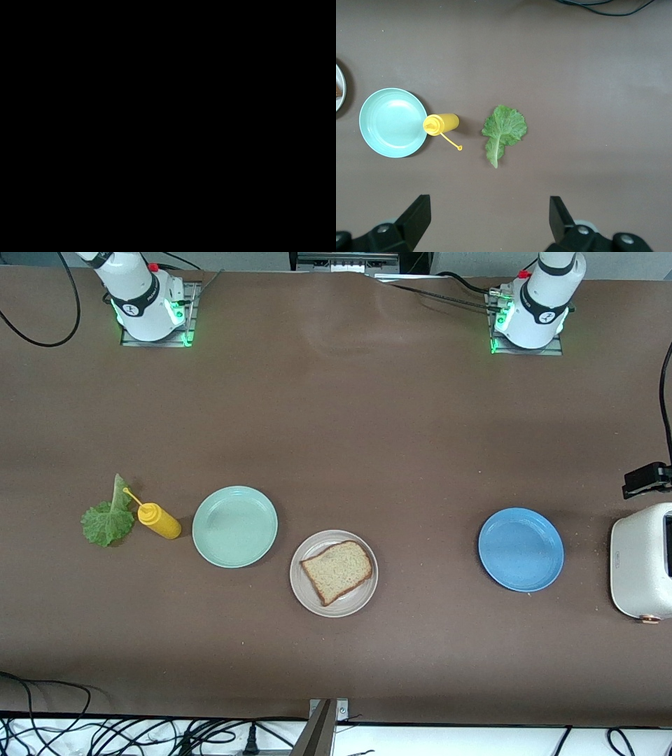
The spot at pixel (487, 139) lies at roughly 59.4 cm from the camera.
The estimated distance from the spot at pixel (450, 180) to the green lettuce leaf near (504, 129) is 22.9 cm.
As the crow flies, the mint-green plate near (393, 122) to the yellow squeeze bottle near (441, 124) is 23.1 cm.
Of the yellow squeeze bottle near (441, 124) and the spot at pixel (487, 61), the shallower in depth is the yellow squeeze bottle near (441, 124).
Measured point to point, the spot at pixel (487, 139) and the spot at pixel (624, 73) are 43.0 cm apart.
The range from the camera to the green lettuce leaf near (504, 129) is 57.1 cm.
